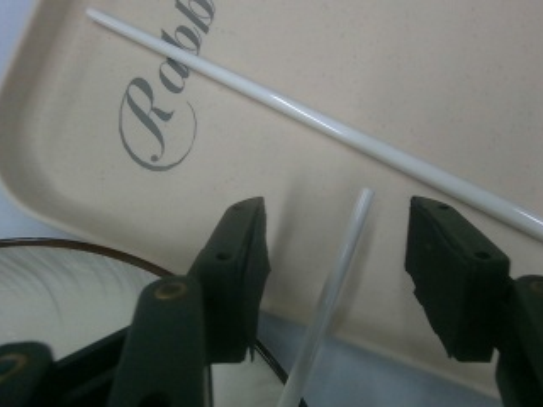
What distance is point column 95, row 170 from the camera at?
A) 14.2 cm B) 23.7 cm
A
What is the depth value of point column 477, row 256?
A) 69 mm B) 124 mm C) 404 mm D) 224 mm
A
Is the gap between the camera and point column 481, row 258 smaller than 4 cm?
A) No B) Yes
A
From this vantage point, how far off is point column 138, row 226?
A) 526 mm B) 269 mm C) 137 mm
C
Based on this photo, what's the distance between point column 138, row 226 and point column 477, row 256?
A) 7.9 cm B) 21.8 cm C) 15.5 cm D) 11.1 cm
D
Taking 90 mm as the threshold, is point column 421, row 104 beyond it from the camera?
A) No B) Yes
B
